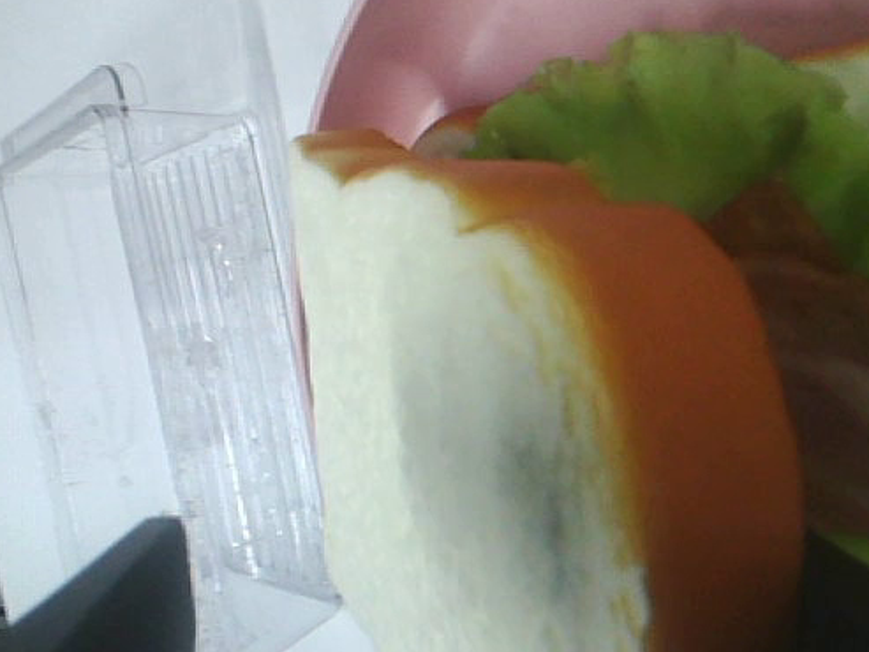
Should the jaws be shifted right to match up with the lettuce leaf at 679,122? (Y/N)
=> Y
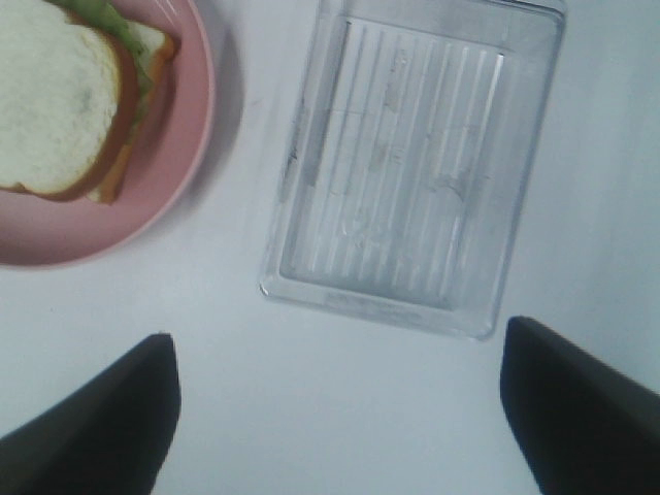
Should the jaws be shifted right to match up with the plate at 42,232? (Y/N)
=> N
